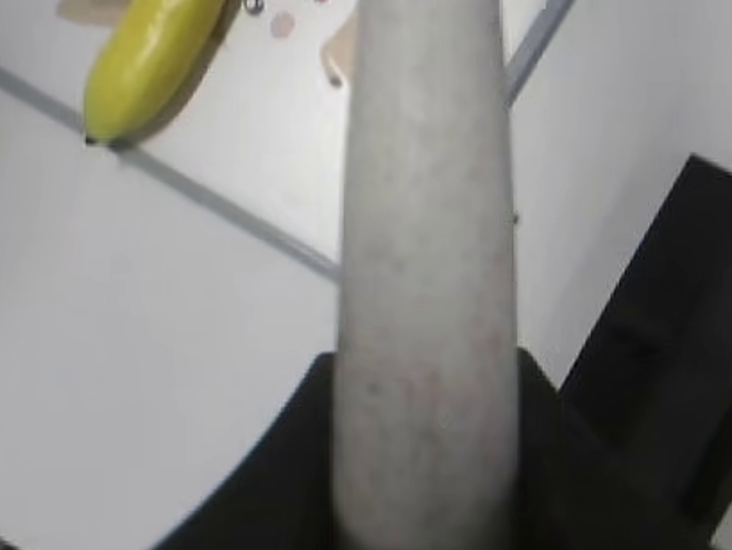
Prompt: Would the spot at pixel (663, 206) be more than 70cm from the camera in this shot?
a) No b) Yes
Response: a

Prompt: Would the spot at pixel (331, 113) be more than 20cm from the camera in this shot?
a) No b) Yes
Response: b

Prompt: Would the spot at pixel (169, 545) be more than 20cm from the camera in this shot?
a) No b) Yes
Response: a

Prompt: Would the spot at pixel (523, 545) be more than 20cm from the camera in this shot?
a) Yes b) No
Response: b

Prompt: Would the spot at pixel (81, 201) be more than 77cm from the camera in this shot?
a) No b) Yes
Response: a

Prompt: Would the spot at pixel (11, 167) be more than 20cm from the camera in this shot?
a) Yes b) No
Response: a

